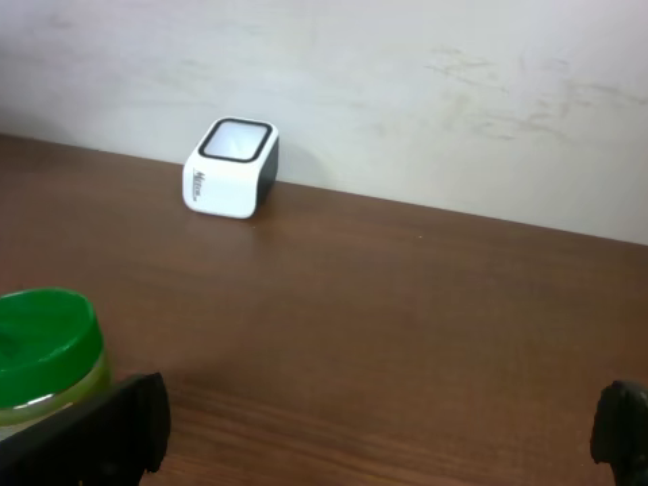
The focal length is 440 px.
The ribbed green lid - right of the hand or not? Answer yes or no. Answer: no
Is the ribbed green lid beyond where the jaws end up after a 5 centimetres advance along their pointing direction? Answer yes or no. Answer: yes
